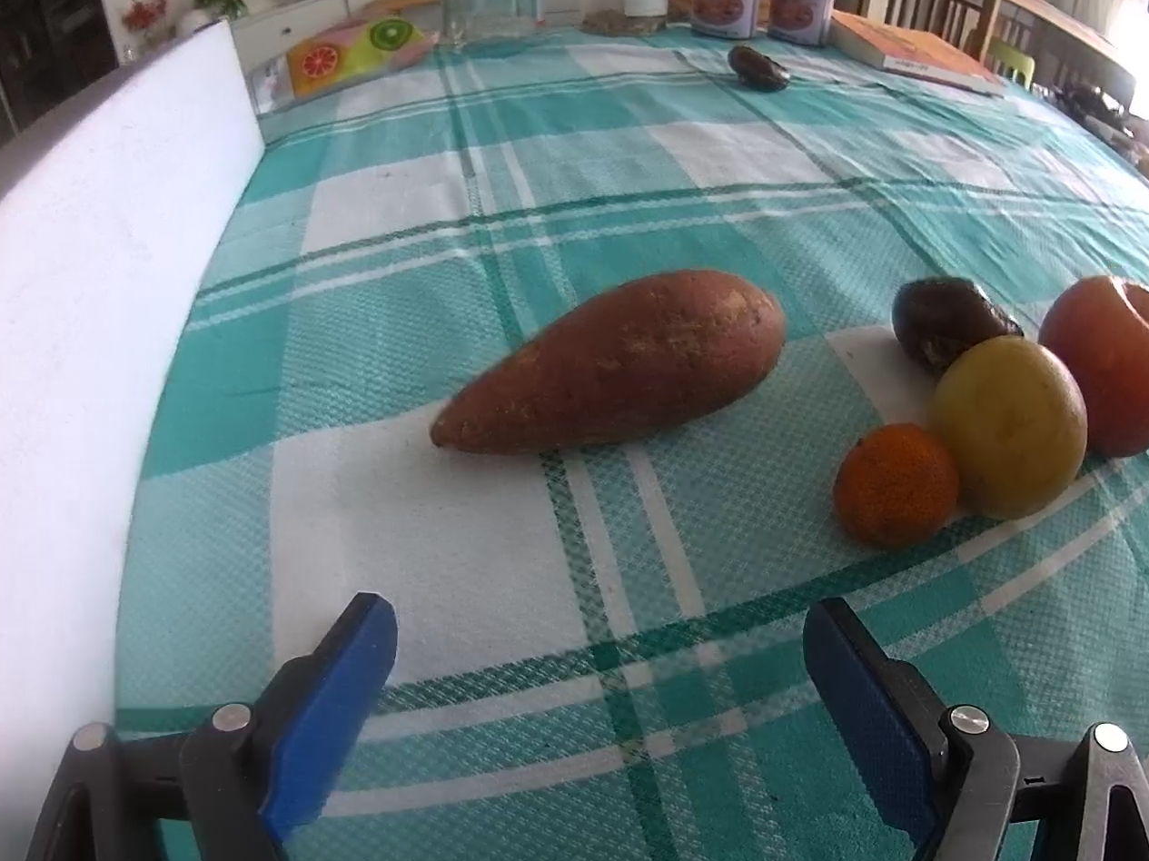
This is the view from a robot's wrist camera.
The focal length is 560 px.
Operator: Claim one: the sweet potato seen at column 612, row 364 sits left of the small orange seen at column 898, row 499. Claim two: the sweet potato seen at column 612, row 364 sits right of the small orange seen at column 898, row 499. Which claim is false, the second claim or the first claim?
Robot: the second claim
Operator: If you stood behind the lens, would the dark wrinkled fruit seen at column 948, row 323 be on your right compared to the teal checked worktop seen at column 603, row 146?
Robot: yes
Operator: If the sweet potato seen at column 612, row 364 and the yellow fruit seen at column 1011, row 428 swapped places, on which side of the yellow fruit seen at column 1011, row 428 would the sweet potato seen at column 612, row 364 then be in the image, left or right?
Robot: right
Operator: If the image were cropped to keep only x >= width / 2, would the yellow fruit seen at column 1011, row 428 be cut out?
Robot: no
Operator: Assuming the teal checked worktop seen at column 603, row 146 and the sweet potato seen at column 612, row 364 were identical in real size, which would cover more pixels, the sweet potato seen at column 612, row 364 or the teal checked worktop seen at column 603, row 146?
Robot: the sweet potato
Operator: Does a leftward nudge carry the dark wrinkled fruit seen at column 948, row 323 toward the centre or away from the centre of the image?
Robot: toward the centre
